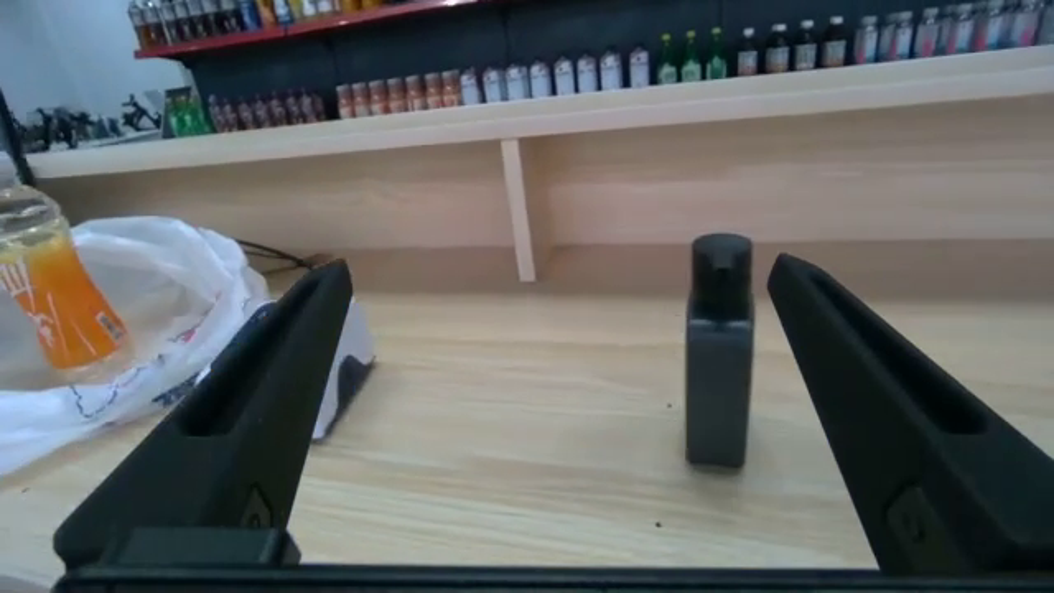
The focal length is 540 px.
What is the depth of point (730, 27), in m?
1.829
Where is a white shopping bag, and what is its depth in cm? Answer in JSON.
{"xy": [165, 270], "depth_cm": 60.2}
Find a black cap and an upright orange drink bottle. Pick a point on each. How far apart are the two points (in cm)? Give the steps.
Black cap: pixel (722, 274), depth ≈ 27.9 cm
Upright orange drink bottle: pixel (50, 280), depth ≈ 49.4 cm
Gap across the image ≈ 53.7 cm
Depth gap = 49.4 − 27.9 = 21.5 cm
Distance = √(gap across the image² + depth gap²) = √(53.7² + 21.5²) = 57.8 cm
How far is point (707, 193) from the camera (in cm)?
57.8
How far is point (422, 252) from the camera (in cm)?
71.3
